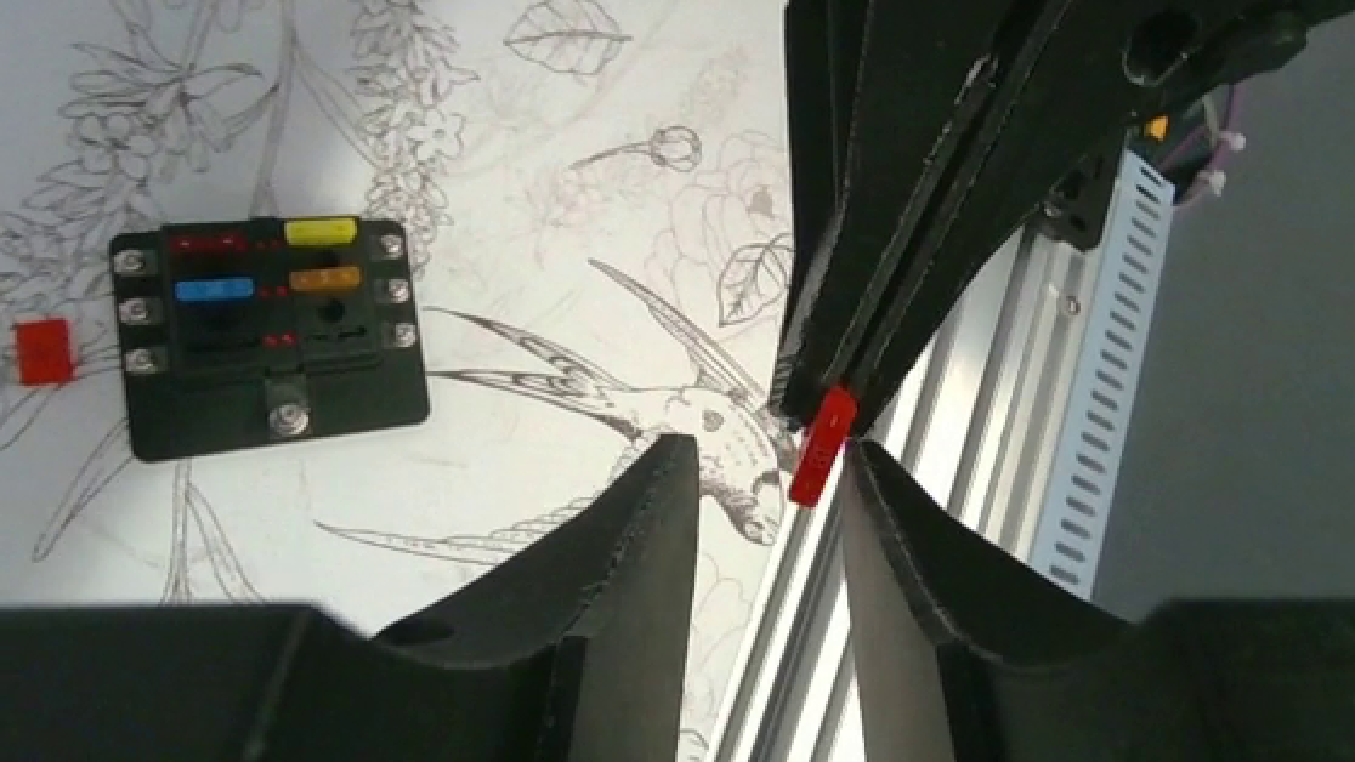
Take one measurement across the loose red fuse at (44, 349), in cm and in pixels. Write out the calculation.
Real span ≈ 2.0 cm
Edge pixels: (44, 319), (44, 387)
Span in the image = 387 - 319 = 68 px
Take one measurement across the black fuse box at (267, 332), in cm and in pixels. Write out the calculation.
Real span ≈ 7.0 cm
Edge pixels: (252, 220), (283, 444)
Span in the image = √((283 - 252)² + (444 - 220)²) = 226 px
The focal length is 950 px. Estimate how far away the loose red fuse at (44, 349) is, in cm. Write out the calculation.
Distance = focal length · real span / span in the image = 950 · 2.0 / 68 = 27.9 cm
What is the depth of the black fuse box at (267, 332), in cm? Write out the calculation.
Distance = focal length · real span / span in the image = 950 · 7.0 / 226 = 29.4 cm
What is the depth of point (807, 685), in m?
0.37
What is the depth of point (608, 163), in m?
0.37
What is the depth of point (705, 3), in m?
0.40
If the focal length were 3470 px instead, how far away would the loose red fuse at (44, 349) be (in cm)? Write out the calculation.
Distance = focal length · real span / span in the image = 3470 · 2.0 / 68 = 102.1 cm
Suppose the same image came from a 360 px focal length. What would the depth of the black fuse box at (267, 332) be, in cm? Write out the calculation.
Distance = focal length · real span / span in the image = 360 · 7.0 / 226 = 11.2 cm
